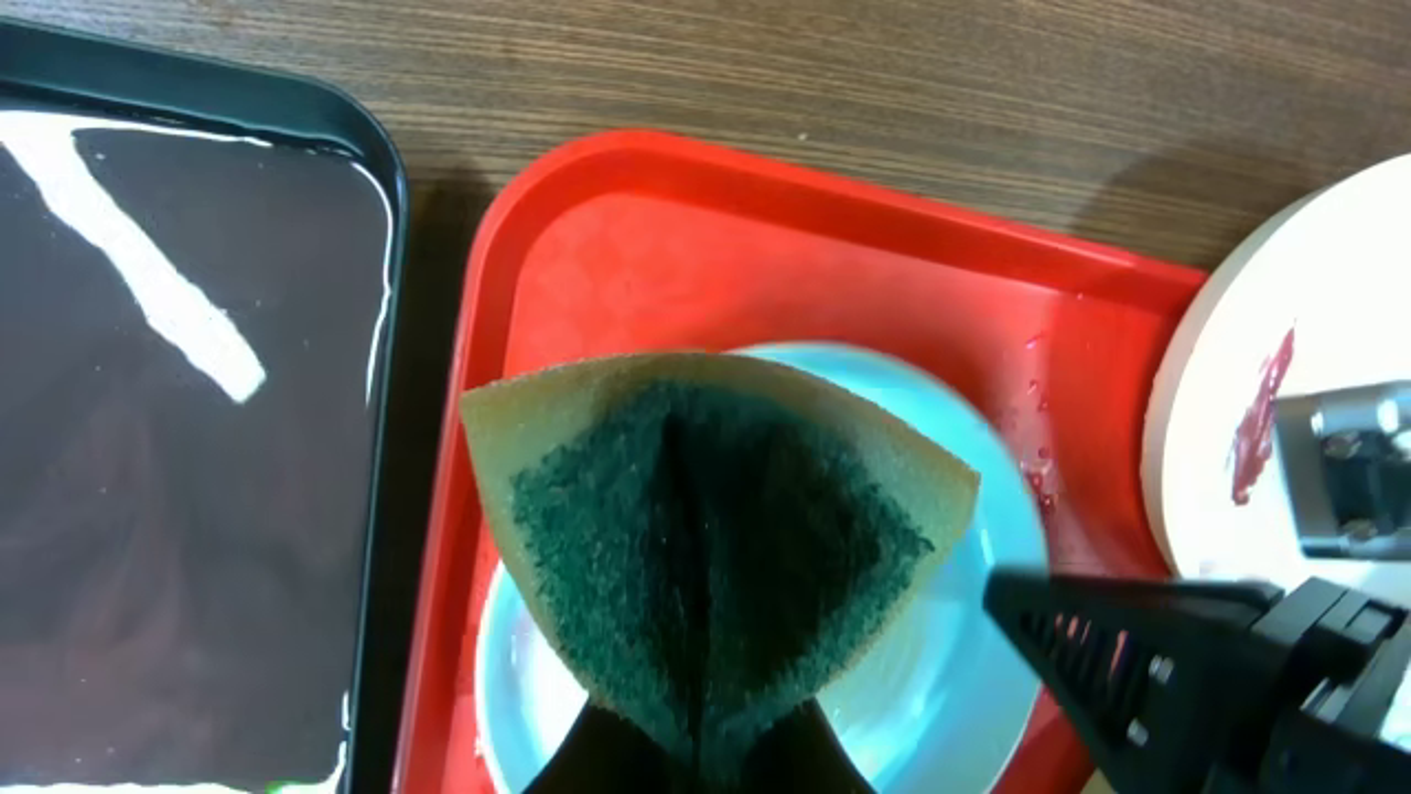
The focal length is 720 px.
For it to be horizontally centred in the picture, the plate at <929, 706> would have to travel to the left.
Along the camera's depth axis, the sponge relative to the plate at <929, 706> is closer.
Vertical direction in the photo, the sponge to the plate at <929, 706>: down.
